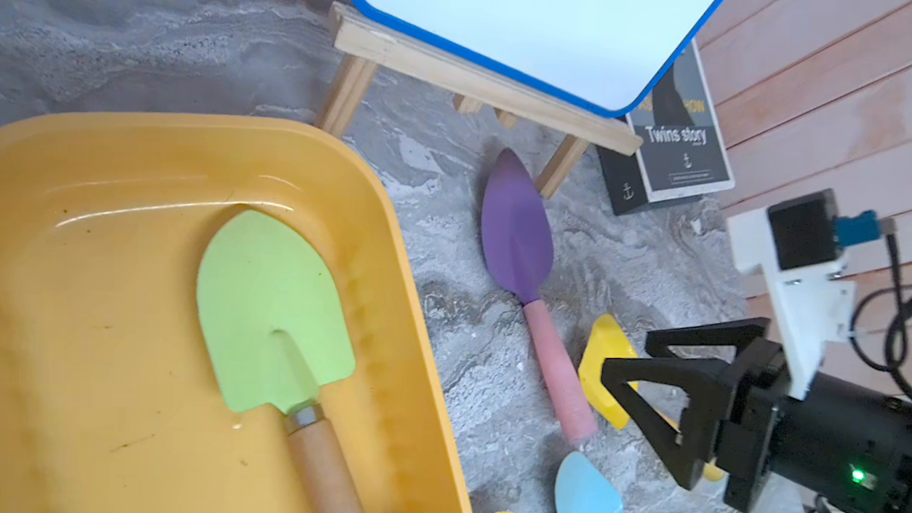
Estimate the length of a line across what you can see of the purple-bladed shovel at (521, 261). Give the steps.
Physical span ≈ 19.1 cm
Endpoints: (497, 158), (560, 423)
Span in pixels = sqrt((560 - 497)^2 + (423 - 158)^2) = 272 px
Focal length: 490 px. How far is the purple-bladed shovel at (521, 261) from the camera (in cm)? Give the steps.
Distance = focal length * physical span / span in pixels = 490 * 19.1 / 272 = 34.4 cm
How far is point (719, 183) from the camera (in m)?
0.526
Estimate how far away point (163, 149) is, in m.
0.206
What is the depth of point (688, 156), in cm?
49.8
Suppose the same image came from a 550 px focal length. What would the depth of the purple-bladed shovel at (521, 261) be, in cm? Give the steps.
Distance = focal length * physical span / span in pixels = 550 * 19.1 / 272 = 38.6 cm
